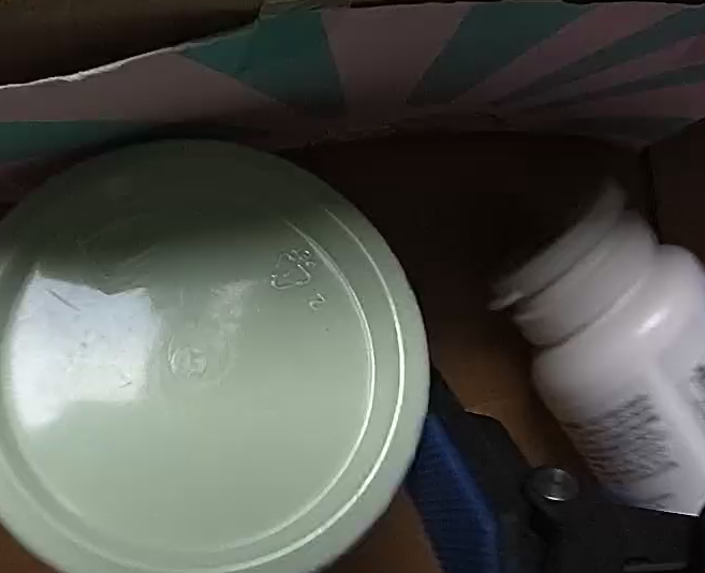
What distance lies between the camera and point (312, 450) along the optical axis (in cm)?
8.7

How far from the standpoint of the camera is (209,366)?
0.086 metres

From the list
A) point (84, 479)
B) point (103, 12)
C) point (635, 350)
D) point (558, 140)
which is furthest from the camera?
point (558, 140)

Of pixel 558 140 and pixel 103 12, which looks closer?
pixel 103 12

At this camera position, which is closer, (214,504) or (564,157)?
(214,504)

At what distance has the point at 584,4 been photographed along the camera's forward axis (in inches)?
2.96

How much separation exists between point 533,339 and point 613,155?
63 millimetres

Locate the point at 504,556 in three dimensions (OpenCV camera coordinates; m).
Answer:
(0.020, 0.033, 0.076)

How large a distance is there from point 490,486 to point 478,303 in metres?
0.082

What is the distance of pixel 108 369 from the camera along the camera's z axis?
8.3cm

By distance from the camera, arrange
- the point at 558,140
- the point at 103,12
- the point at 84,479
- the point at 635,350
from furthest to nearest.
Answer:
the point at 558,140, the point at 635,350, the point at 84,479, the point at 103,12

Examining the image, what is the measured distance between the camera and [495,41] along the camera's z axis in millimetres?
85

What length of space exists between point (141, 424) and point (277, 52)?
50 mm

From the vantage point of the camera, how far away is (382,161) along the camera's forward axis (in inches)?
6.09

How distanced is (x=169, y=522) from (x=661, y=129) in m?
0.146

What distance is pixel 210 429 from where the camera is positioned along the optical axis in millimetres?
85

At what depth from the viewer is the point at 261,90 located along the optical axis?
0.090 m

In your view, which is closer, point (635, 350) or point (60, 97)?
point (60, 97)

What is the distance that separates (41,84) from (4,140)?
2.1cm

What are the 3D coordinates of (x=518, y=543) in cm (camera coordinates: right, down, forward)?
(2.2, 3.3, 7.8)

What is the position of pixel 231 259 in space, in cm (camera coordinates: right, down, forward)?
(-1.7, -0.4, 9.0)

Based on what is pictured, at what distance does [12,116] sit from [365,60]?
4.7cm

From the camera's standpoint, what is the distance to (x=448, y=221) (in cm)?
16.1
